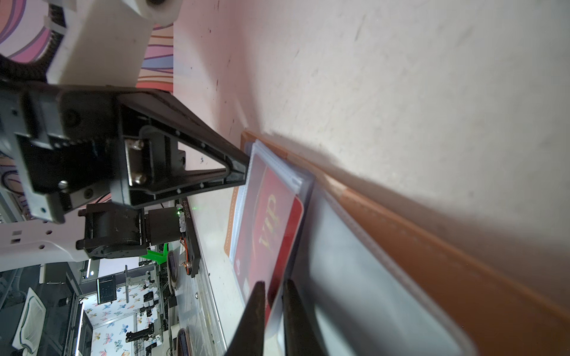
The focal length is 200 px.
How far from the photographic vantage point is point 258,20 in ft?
0.387

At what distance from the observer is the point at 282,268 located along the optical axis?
0.097 m

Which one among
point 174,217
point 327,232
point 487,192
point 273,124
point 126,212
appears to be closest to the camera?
point 487,192

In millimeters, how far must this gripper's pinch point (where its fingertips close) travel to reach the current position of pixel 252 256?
32

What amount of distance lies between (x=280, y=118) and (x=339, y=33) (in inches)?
1.81

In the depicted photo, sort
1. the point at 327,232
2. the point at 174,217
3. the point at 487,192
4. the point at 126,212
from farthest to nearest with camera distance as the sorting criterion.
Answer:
the point at 174,217 > the point at 126,212 > the point at 327,232 > the point at 487,192

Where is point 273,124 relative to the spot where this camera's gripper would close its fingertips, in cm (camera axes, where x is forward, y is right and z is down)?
(2.2, 0.0, -8.0)

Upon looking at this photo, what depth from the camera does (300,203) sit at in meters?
0.086

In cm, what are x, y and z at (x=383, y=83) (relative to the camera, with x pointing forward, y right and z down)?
(5.9, 3.2, -2.6)

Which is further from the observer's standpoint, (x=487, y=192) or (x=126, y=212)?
(x=126, y=212)

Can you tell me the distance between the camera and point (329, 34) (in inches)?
2.89

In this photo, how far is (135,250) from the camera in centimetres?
33.5

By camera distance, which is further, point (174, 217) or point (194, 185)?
point (174, 217)

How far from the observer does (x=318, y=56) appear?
3.10 inches

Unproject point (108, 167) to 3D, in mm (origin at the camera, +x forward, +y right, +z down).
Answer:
(129, -107, -6)

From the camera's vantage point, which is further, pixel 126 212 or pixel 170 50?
pixel 170 50

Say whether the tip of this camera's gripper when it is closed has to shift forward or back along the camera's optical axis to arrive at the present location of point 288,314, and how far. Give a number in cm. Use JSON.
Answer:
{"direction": "back", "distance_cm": 2.3}

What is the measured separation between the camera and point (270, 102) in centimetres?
11.7

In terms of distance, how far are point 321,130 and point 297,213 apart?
0.035 meters

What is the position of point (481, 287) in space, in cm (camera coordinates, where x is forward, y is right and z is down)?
(4.8, 5.0, 2.5)

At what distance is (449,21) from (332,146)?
43 millimetres

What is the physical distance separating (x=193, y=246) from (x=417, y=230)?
13.54 inches

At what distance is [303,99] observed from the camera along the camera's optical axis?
8.9 cm

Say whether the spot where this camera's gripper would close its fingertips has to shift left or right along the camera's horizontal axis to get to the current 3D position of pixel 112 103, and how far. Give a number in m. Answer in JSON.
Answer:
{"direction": "left", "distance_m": 0.087}

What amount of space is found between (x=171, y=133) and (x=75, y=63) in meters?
0.055

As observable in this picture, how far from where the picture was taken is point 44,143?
9.3 cm

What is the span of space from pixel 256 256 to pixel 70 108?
11.3cm
